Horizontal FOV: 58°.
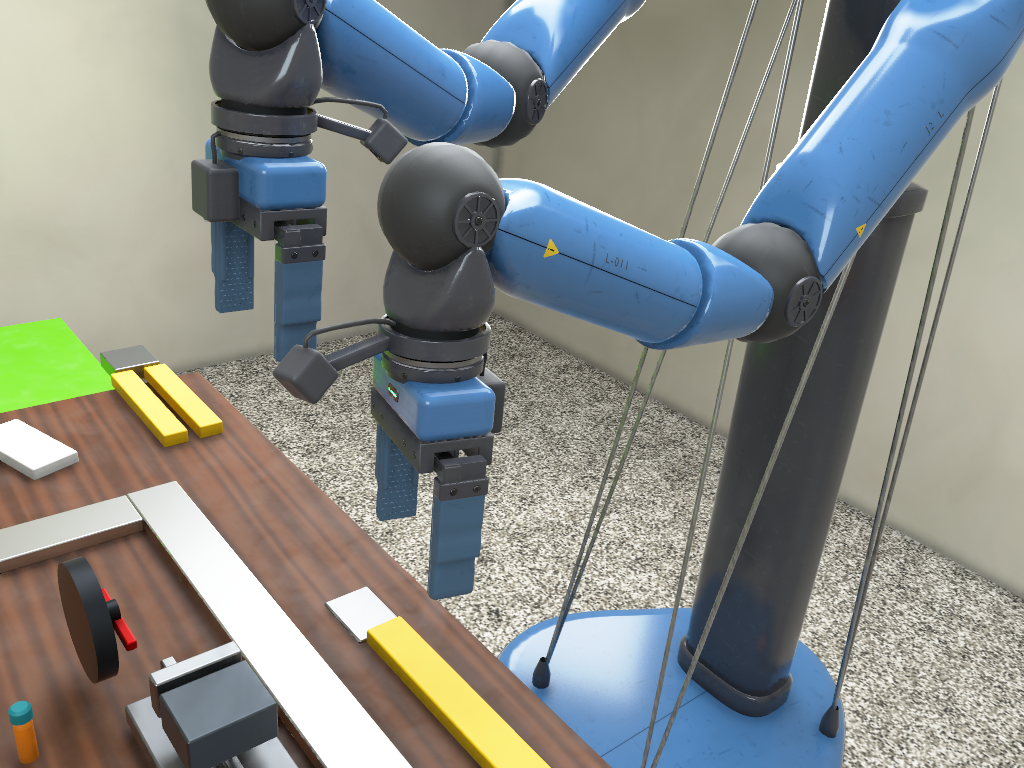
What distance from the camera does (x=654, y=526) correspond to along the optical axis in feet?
7.74

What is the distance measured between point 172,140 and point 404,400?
2.38 meters

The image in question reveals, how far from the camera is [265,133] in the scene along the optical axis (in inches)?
23.48

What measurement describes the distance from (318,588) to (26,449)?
0.38 metres

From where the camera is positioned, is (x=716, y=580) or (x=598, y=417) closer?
(x=716, y=580)

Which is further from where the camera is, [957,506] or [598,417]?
[598,417]

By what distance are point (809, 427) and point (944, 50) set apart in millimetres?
590

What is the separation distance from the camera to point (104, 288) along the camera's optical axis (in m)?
2.68

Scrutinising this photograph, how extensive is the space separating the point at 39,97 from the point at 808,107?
2.06 m

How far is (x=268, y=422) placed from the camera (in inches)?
105.68

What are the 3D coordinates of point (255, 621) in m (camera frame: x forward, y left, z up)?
(0.757, 0.210, -0.194)

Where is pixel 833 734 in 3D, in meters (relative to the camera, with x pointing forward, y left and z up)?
(1.394, -0.484, -0.528)

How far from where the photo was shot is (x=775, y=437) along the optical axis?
1.26m

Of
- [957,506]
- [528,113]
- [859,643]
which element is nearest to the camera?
[528,113]

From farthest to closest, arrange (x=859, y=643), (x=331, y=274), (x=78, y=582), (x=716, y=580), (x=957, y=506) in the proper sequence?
(x=331, y=274) → (x=957, y=506) → (x=859, y=643) → (x=716, y=580) → (x=78, y=582)

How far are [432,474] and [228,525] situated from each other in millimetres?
1607

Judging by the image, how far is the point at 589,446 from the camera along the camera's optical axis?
106.68 inches

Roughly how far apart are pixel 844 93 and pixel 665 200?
2.10 metres

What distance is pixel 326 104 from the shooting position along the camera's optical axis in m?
2.90

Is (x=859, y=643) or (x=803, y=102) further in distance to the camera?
(x=803, y=102)

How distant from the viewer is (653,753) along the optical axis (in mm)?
1340

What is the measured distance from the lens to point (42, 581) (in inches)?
31.54

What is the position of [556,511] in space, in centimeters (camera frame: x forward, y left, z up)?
(238.4, -11.5, -32.8)
